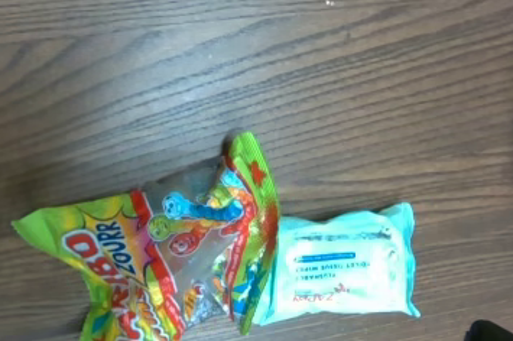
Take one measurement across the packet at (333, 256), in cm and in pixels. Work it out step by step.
Actual size ≈ 6.7 cm
Edge pixels: (331, 219), (337, 313)
Size in pixels = √((337 - 331)² + (313 - 219)²) = 94 px
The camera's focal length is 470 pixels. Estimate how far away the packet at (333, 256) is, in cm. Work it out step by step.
Depth = focal length · actual size / size in pixels = 470 · 6.7 / 94 = 33.5 cm
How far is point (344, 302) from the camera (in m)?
0.334
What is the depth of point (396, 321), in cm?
38.4
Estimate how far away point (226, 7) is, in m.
0.325
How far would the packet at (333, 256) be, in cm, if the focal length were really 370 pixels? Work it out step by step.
Depth = focal length · actual size / size in pixels = 370 · 6.7 / 94 = 26.4 cm
